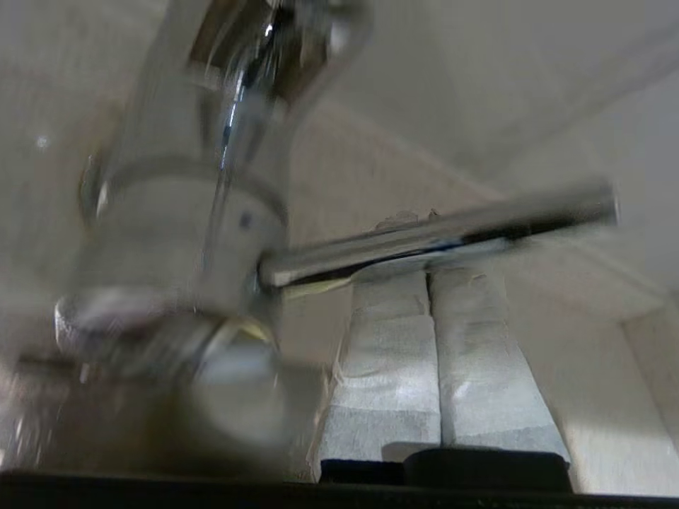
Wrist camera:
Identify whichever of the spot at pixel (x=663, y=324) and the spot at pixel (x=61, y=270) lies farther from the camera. The spot at pixel (x=663, y=324), by depth.
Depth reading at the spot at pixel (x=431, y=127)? Approximately 9.5in.
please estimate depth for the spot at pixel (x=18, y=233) It's 5.9in away.
